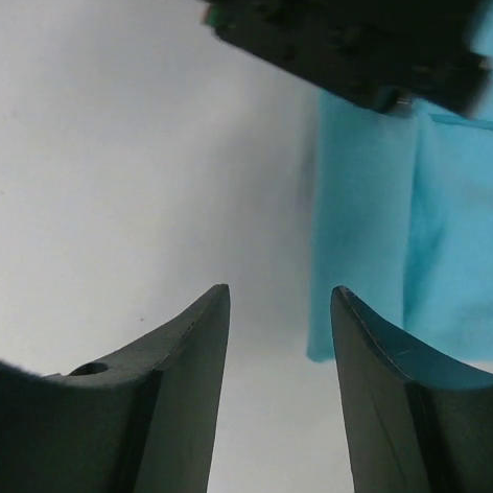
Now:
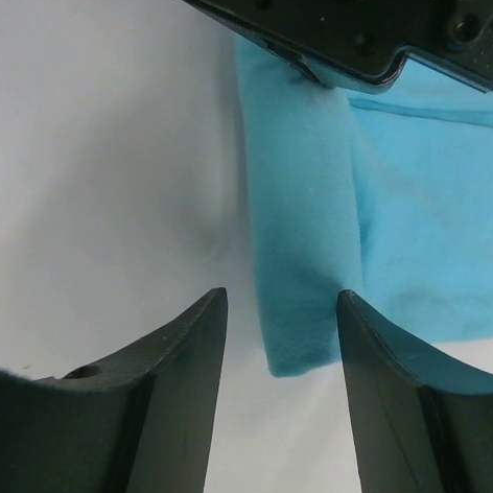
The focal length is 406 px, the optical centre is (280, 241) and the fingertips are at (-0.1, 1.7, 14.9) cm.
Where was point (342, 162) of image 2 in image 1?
[401, 174]
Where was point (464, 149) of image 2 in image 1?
out of view
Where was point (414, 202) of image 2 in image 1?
out of view
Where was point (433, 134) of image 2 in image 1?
out of view
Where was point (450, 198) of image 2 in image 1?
out of view
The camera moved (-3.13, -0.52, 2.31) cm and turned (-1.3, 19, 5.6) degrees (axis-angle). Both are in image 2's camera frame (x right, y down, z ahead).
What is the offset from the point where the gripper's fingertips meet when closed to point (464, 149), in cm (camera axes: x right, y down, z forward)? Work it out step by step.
In image 1: out of view, so can't triangulate
Estimated depth ≈ 21.1 cm
Right of the camera = (x − centre x) × depth ÷ focal length = (464 − 280) × 21.1 ÷ 406 = 9.6 cm
Down from the camera = (y − centre y) × depth ÷ focal length = (149 − 241) × 21.1 ÷ 406 = -4.8 cm
Offset = (right, down, depth) − fingertips = (9.6, -4.8, 21.1) − (-0.1, 1.7, 14.9) = (9.7, -6.5, 6.2) cm
Would closing now pinch that exact spot? no
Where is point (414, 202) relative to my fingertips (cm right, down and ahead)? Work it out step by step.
In image 1: out of view, so can't triangulate
Estimated depth ≈ 20.2 cm
Right of the camera = (x − centre x) × depth ÷ focal length = (414 − 280) × 20.2 ÷ 406 = 6.7 cm
Down from the camera = (y − centre y) × depth ÷ focal length = (202 − 241) × 20.2 ÷ 406 = -1.9 cm
Offset = (right, down, depth) − fingertips = (6.7, -1.9, 20.2) − (-0.1, 1.7, 14.9) = (6.8, -3.6, 5.3) cm
Would closing now pinch that exact spot? no
